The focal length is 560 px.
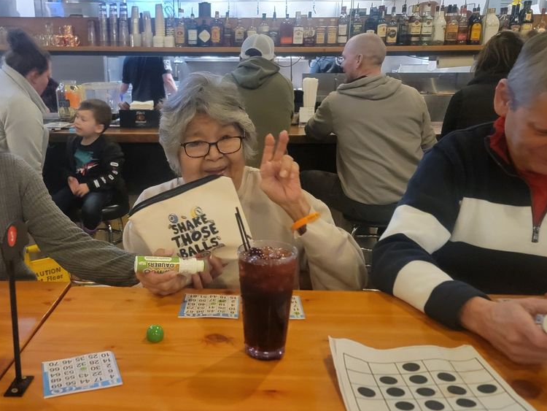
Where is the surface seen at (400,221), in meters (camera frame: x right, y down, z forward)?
(0.32, 0.04, 1.48)

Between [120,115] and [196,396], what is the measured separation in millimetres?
3491

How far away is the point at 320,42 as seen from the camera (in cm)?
492

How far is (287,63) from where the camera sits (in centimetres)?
619

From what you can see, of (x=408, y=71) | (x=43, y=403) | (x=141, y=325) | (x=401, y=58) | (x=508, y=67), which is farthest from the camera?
(x=401, y=58)

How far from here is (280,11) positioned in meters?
6.84

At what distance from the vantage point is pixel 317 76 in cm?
528

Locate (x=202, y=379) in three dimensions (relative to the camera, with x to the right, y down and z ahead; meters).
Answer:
(-0.12, 0.30, 0.95)

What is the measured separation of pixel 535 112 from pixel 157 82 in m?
4.62

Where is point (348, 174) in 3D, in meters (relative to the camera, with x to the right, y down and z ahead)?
(0.45, -0.18, 3.50)

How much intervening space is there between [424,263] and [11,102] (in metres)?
2.81

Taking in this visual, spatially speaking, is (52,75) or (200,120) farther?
(52,75)

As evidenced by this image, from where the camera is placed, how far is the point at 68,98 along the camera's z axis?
15.5ft

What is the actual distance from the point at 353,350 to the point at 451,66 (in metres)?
4.57

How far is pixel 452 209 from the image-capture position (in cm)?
154

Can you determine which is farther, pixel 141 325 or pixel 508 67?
pixel 508 67

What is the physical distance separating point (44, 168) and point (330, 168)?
2.19m

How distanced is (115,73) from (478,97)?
4.62 metres

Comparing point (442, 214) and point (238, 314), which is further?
point (442, 214)

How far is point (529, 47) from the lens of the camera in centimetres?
139

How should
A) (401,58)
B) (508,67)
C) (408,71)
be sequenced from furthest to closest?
1. (401,58)
2. (408,71)
3. (508,67)

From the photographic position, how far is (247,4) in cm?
722

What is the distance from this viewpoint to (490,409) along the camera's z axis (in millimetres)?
862
